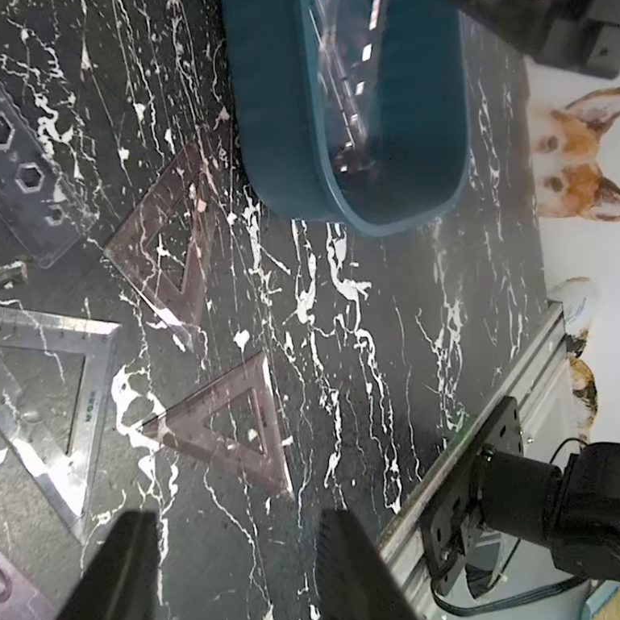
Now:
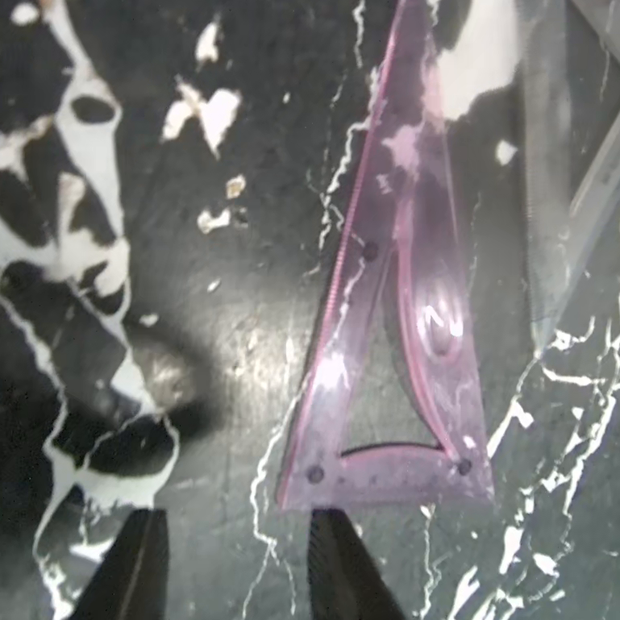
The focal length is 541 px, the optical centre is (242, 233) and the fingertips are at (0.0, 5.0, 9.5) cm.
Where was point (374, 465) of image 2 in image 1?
out of view
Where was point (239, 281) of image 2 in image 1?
out of view
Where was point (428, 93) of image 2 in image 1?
out of view
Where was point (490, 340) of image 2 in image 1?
[41, 558]
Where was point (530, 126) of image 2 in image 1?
[9, 433]
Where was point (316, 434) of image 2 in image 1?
out of view
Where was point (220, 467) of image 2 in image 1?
out of view
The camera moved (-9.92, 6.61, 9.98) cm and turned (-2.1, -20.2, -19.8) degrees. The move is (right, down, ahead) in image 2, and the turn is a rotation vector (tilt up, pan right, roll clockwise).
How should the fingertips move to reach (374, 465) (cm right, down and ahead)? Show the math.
In image 1: out of view, so can't triangulate
Depth ≈ 13.2 cm
Right of the camera ≈ 3.2 cm
Down from the camera ≈ 5.3 cm
Offset = (right, down, depth) - fingertips = (3.2, 5.3, 13.2) - (0.0, 5.0, 9.5) = (3.2, 0.3, 3.7) cm
Between the fingers? no
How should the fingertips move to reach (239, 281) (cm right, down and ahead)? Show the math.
In image 1: out of view, so can't triangulate
Depth ≈ 10.8 cm
Right of the camera = (x - centre x) * depth / focal length = (239 - 242) * 10.8 / 541 = -0.1 cm
Down from the camera = (y - centre y) * depth / focal length = (281 - 233) * 10.8 / 541 = 1.0 cm
Offset = (right, down, depth) - fingertips = (-0.1, 1.0, 10.8) - (0.0, 5.0, 9.5) = (-0.1, -4.0, 1.3) cm
Between the fingers? no
